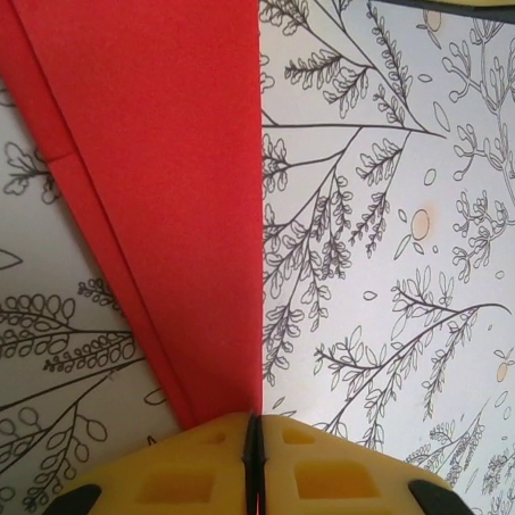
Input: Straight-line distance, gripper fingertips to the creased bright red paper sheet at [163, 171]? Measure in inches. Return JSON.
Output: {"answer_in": 2.3}
